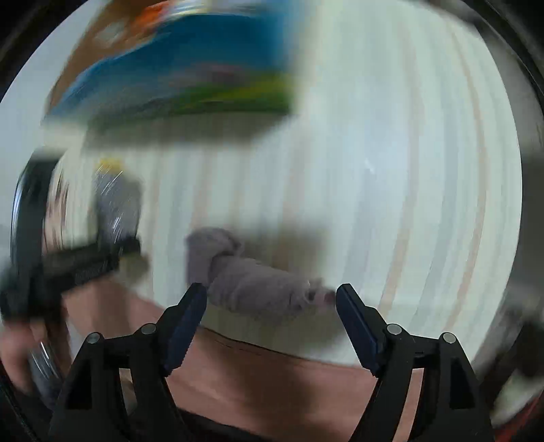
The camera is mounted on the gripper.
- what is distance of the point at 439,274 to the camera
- 11.7 cm.
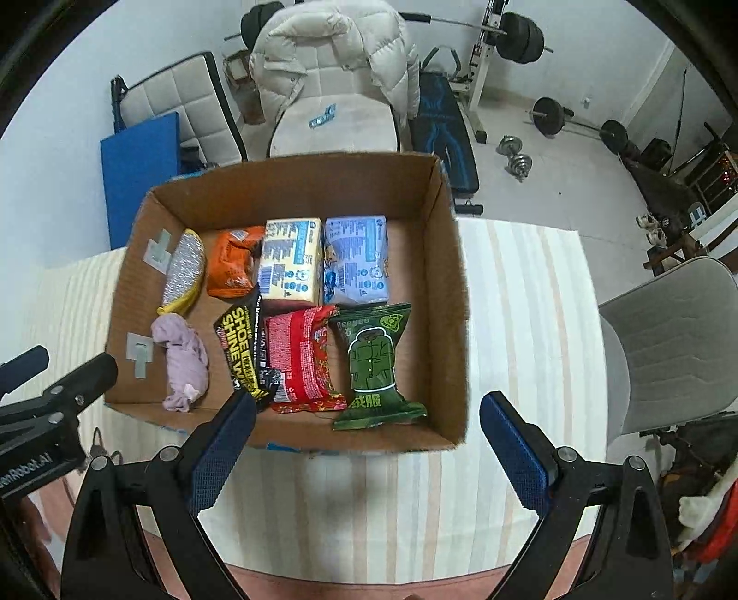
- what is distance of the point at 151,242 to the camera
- 23.9 cm.
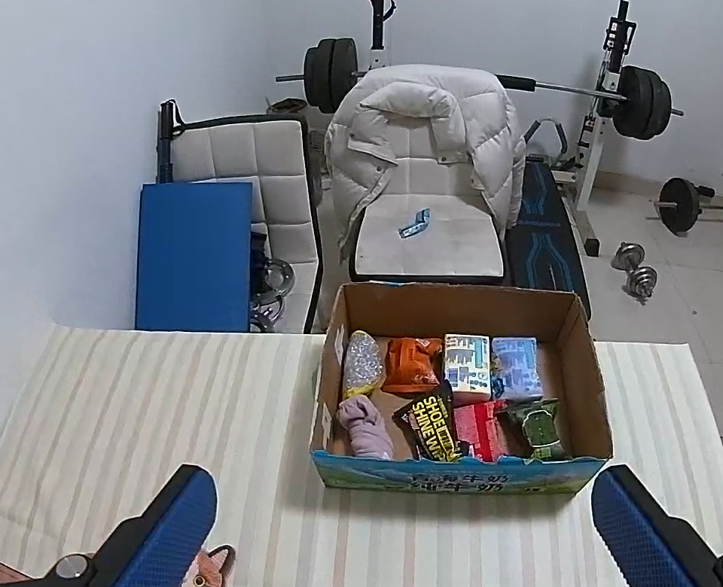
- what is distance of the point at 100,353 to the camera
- 69.4 cm.
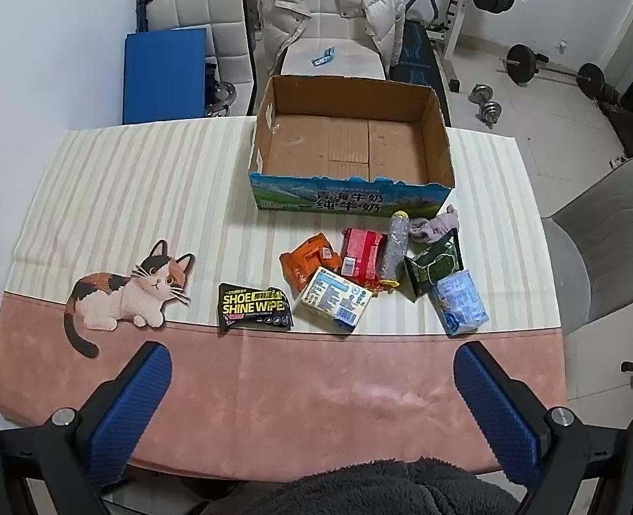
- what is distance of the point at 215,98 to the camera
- 107.2 cm.
